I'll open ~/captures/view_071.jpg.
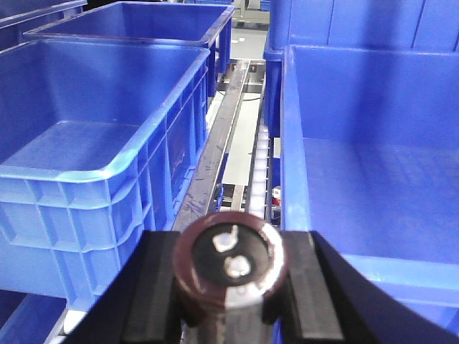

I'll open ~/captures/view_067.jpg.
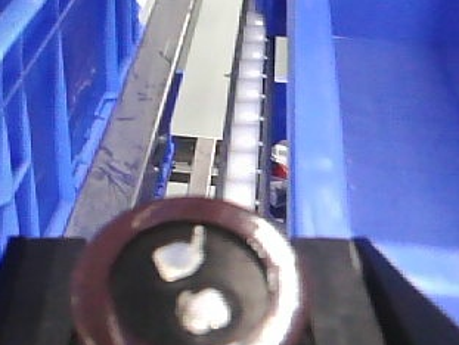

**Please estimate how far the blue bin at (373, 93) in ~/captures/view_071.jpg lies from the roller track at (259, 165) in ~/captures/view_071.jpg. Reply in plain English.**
That's roughly 21.9 centimetres.

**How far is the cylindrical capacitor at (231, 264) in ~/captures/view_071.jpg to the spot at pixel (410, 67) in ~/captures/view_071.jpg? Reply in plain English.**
My estimate is 57.1 centimetres.

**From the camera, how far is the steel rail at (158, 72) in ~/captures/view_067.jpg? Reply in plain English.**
Somewhere near 62.5 centimetres.

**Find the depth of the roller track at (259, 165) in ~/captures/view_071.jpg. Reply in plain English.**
About 61.5 centimetres from the camera.

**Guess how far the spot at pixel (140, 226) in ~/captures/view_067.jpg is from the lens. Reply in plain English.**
9.6 centimetres.

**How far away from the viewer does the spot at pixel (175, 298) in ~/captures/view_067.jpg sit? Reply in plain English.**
It's 8.9 centimetres away.

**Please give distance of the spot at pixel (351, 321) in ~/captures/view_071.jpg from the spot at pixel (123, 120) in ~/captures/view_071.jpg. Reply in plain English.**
Best guess: 65.0 centimetres.

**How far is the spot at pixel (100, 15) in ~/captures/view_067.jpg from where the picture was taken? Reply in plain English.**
Depth: 48.3 centimetres.

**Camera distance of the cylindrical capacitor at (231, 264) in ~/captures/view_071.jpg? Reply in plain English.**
Looks like 8.7 centimetres.

